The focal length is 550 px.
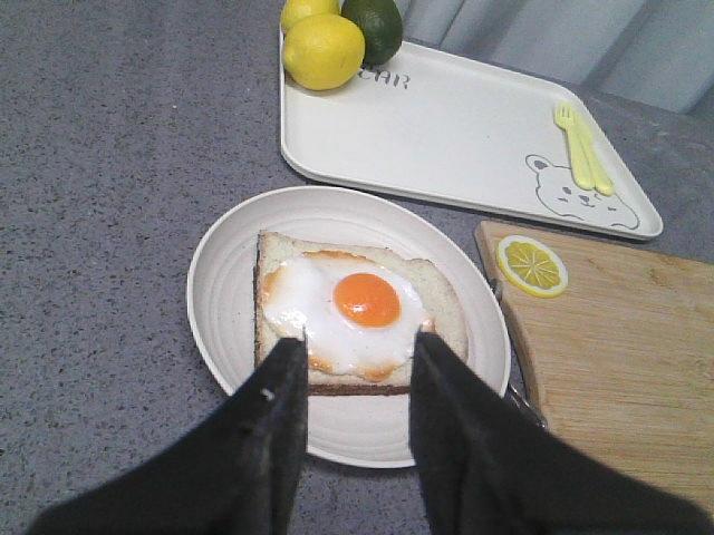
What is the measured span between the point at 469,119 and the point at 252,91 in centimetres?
22.7

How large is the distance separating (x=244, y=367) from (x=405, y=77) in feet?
1.302

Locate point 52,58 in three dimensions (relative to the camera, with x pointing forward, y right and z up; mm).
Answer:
(430, -238, 144)

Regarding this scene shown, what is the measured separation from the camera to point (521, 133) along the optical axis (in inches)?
23.10

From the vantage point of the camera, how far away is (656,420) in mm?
350

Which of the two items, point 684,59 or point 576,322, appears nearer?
point 576,322

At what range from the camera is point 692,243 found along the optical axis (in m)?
0.544

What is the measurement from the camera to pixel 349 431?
294mm

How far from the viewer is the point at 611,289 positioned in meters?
0.428

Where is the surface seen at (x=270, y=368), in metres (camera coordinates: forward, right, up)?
(0.099, -0.016, -0.023)

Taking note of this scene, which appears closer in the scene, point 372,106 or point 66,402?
point 66,402

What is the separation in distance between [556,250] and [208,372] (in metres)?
0.285

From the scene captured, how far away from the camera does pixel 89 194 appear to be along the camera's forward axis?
0.349 meters

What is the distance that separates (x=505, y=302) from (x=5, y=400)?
29.8 cm

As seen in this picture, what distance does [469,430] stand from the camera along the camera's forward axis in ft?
0.263

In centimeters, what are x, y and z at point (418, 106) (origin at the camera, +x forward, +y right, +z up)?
(55.6, 6.2, 13.8)

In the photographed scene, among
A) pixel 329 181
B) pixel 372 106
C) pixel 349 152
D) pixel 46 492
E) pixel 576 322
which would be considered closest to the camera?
pixel 46 492

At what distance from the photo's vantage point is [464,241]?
0.437 metres

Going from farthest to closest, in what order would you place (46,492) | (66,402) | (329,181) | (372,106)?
(372,106), (329,181), (66,402), (46,492)

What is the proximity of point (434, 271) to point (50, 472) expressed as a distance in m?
0.242

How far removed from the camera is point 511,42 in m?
0.764

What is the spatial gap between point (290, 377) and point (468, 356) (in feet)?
0.842

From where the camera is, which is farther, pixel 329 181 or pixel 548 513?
pixel 329 181
